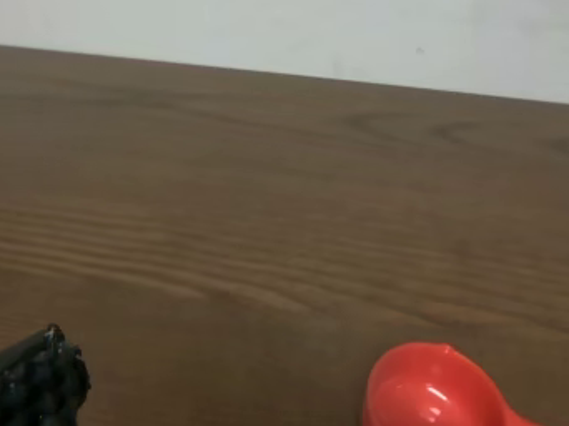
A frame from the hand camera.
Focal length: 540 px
How far is the scoop displaced sideways from the gripper fingers?
Right by 48 mm.
How far forward, along the gripper's axis, is the scoop from the tips of the jaws?
Approx. 104 mm.
In the wrist image, what vertical offset does the scoop have from the end effector's pointing axis?
Down by 141 mm.
